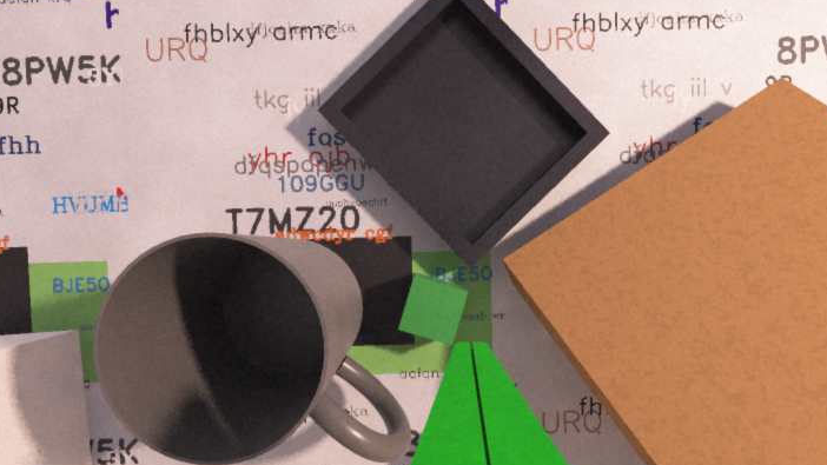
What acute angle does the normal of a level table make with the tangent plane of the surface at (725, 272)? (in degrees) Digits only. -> 54
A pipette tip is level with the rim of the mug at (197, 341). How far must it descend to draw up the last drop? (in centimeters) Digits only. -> 9.6
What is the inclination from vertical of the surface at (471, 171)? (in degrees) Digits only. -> 90
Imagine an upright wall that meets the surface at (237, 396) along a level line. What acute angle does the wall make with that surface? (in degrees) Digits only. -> 1
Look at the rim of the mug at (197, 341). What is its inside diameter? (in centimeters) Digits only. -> 7.1
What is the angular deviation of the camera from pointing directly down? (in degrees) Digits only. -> 2
